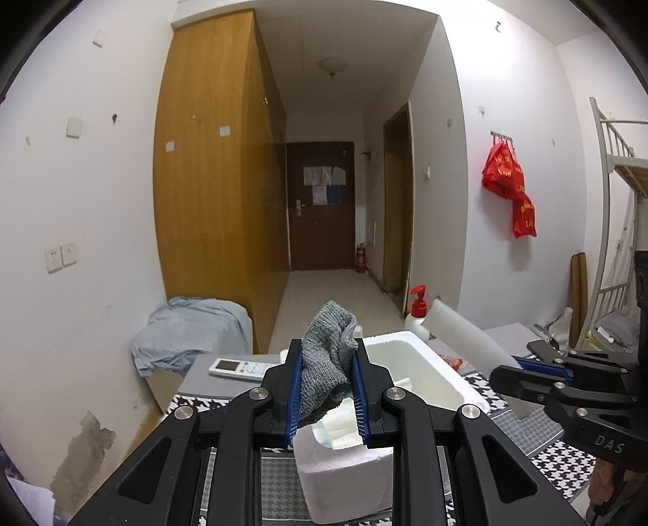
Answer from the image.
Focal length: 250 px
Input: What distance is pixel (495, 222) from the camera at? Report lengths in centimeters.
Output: 125.0 centimeters.
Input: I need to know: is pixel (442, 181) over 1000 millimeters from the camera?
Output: Yep.
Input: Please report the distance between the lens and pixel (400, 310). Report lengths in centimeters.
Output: 247.5 centimeters.
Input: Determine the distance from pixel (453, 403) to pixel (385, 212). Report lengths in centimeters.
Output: 274.5 centimeters.
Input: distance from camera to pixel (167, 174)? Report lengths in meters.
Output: 1.152 meters.
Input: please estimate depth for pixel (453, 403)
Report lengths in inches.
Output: 8.1 inches.
